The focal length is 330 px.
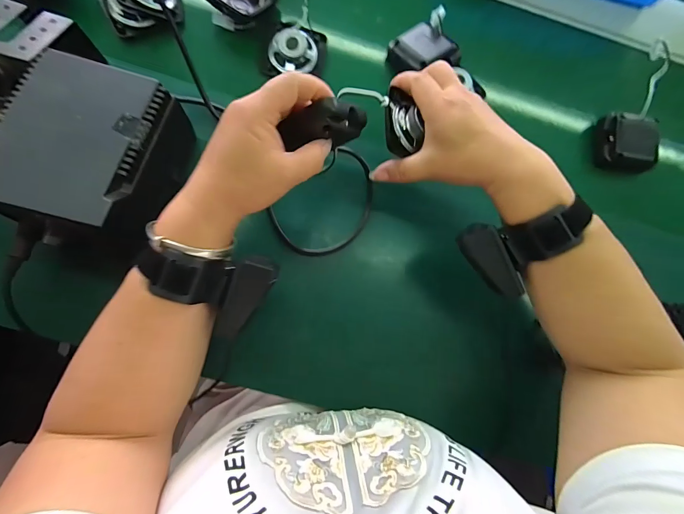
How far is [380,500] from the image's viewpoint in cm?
21.5

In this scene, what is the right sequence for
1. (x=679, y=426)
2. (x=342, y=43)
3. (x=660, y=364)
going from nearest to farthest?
1. (x=679, y=426)
2. (x=660, y=364)
3. (x=342, y=43)

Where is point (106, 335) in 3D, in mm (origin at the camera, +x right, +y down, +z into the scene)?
(-168, 56, 237)

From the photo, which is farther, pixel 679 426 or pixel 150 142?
pixel 150 142

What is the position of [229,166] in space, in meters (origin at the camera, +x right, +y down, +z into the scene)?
(-0.077, -0.062, 0.228)

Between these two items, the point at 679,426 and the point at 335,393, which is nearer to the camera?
the point at 679,426

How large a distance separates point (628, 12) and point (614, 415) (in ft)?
1.839

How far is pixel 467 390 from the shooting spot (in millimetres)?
365

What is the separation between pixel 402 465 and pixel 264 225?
250 mm

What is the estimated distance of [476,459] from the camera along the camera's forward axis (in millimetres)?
268

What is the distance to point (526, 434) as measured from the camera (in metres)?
0.318

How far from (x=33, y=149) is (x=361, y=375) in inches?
15.19

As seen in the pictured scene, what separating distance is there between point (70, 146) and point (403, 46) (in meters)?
0.352

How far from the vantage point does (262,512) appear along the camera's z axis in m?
0.194

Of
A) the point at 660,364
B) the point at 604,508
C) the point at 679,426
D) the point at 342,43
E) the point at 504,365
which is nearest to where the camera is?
the point at 604,508

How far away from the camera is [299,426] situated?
0.273m

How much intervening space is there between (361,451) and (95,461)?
18.2 centimetres

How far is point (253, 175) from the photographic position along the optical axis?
0.764ft

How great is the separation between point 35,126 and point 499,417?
1.598 ft

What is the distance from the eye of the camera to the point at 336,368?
424 mm

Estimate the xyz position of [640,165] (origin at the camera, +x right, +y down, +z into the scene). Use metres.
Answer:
(0.363, -0.112, 0.405)

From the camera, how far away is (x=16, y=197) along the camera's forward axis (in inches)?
9.56

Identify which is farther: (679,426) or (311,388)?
(311,388)
